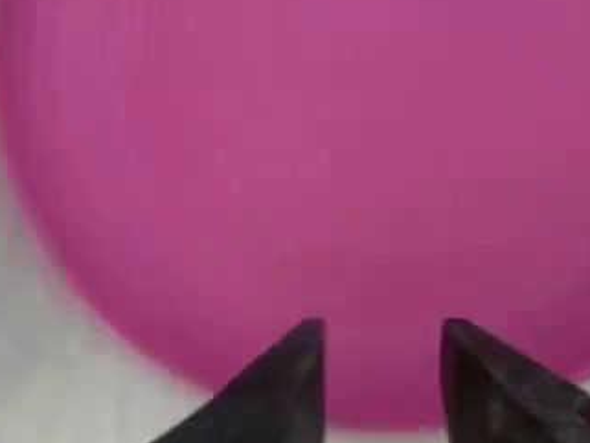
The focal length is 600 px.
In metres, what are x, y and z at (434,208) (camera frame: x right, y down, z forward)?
(0.041, -0.004, 0.171)

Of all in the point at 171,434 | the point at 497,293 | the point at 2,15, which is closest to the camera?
the point at 171,434

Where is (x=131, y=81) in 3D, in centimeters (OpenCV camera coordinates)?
(-4.9, -4.2, 18.5)

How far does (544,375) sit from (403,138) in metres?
0.106

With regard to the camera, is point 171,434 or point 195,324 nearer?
point 171,434

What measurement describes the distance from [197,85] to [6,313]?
0.294 feet

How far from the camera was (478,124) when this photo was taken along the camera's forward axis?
0.171m

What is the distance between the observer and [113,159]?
0.603 feet

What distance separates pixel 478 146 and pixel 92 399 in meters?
0.136

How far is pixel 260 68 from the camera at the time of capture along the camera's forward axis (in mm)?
181

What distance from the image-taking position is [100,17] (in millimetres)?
188

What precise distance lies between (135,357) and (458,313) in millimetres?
96

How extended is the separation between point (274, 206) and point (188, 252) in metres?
0.029

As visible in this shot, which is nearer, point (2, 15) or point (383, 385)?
point (383, 385)

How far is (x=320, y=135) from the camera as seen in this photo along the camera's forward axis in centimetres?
17.7

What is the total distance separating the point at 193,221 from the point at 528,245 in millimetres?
98

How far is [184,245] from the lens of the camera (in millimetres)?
179

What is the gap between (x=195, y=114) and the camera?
182 mm

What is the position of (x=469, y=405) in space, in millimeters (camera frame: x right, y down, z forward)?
(27, 28, 88)

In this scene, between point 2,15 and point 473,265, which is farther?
point 2,15

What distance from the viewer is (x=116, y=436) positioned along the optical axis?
17.7 cm

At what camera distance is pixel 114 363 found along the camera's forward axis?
17.9cm

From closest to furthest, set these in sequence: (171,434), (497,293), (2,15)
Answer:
1. (171,434)
2. (497,293)
3. (2,15)
